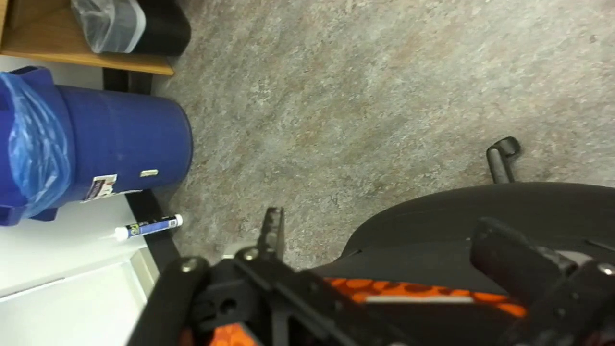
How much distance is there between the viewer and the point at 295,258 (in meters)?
1.391

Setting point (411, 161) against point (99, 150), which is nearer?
point (411, 161)

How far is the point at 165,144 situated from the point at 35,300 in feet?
2.700

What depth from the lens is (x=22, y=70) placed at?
4.503 ft

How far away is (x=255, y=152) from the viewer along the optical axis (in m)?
1.485

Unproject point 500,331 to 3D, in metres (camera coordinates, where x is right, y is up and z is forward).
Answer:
(0.046, -0.038, 0.085)

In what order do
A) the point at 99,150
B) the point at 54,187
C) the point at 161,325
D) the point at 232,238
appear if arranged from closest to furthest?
the point at 161,325
the point at 54,187
the point at 99,150
the point at 232,238

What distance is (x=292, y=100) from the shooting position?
52.74 inches

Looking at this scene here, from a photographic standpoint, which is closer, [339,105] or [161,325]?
[161,325]

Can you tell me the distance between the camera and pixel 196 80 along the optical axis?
1683 mm

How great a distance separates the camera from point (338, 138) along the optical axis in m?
1.231

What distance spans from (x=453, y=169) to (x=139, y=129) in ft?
4.182

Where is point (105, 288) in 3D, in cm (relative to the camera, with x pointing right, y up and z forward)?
(-94.5, -53.5, 164.6)

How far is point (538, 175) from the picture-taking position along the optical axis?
88.4 cm

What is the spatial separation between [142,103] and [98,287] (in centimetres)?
87.1

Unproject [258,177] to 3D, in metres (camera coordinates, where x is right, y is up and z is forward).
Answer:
(-0.210, -0.015, 1.484)

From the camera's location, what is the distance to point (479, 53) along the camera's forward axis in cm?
94.1

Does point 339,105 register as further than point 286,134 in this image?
No

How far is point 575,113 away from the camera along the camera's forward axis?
829 millimetres

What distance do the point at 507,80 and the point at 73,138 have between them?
145.1 cm

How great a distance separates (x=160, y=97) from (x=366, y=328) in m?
2.024

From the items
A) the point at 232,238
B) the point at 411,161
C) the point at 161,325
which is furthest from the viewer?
the point at 232,238

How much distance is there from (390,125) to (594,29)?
1.726ft
